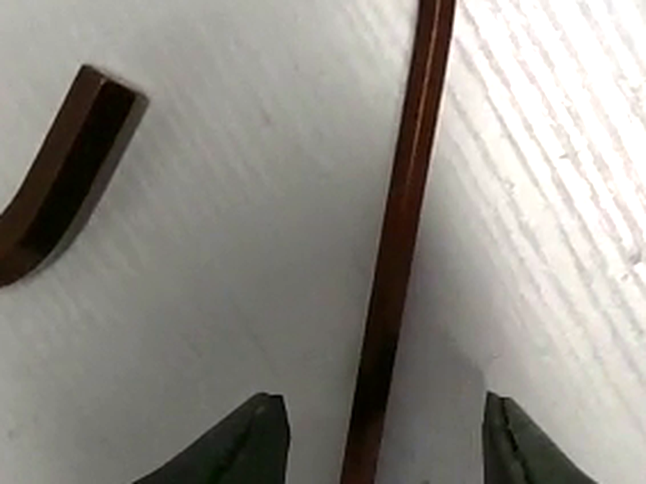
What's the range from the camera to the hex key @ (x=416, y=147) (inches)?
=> approx. 5.8 in
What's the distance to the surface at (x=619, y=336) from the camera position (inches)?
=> approx. 5.9 in
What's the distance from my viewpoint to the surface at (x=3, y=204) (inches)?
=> approx. 6.2 in
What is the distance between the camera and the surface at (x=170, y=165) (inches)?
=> approx. 6.1 in
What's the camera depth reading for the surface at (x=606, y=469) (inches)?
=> approx. 6.0 in
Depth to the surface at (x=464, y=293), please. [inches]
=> approx. 5.9 in
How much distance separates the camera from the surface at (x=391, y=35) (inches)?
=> approx. 5.8 in
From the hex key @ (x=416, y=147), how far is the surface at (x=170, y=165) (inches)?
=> approx. 1.6 in
